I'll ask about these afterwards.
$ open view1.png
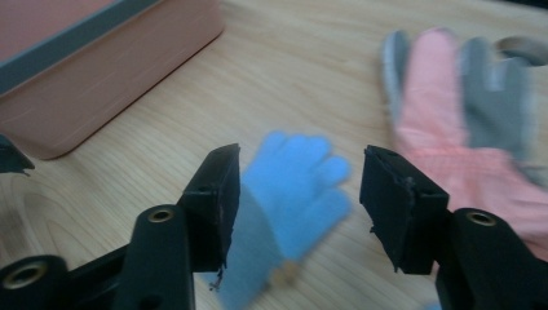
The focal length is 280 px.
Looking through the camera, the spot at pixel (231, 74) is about 0.294 m away.
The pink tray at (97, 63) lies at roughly 0.230 m from the camera.
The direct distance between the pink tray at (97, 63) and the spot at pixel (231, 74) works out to 0.121 m.
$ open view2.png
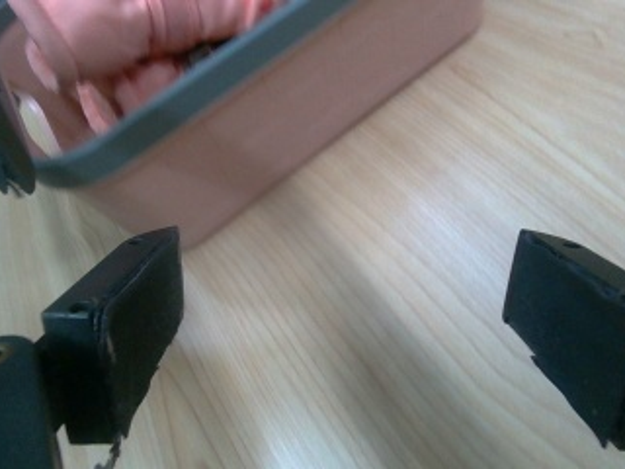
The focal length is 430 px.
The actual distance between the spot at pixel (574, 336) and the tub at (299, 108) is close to 0.163 m.
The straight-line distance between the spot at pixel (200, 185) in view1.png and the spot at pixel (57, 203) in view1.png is 0.212 m.
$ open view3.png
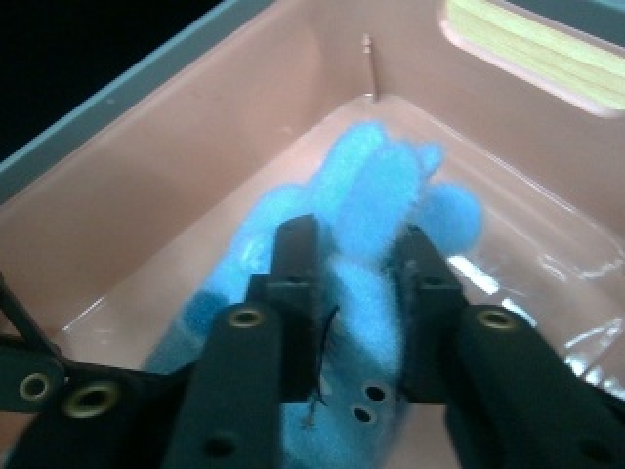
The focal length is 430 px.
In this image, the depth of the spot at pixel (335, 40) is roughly 0.212 m.
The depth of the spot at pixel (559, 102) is 0.159 m.
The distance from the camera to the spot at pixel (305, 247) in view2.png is 0.213 m.
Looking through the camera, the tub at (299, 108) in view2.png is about 0.206 m away.
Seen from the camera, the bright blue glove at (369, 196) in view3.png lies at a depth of 0.095 m.
